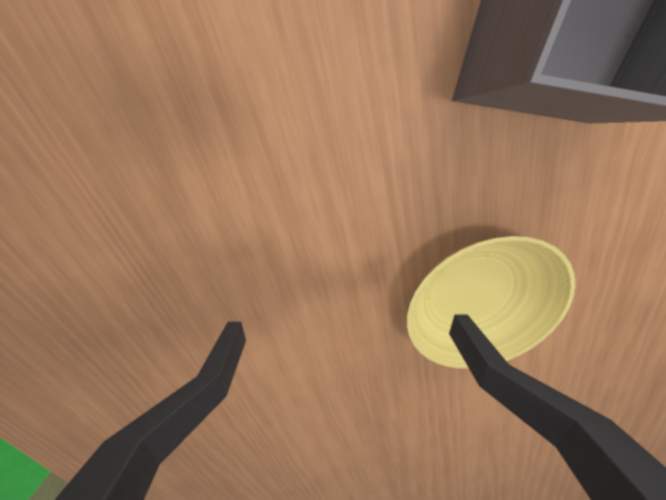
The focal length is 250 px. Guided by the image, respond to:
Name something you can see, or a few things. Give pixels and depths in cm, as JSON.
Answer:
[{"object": "bowl", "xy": [493, 296], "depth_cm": 23.0}]

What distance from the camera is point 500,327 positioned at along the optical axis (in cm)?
23.7

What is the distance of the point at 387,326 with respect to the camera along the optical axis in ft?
0.813

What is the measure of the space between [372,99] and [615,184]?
0.665ft

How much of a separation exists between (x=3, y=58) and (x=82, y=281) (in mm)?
160

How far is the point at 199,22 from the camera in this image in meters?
0.143

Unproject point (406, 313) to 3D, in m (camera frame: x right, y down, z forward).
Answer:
(0.072, 0.062, 0.241)

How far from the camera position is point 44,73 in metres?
0.151

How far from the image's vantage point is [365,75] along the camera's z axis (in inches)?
6.16

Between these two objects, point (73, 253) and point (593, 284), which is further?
point (593, 284)

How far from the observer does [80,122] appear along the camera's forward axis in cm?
16.3

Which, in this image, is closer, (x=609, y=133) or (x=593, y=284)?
(x=609, y=133)

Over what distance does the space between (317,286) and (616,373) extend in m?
0.371

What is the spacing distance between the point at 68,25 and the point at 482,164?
10.83 inches

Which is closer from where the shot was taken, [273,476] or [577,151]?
[577,151]

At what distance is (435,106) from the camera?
0.165m

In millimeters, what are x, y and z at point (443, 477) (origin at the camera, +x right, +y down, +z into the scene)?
(174, 357, 386)

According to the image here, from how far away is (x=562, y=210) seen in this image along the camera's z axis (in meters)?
0.200
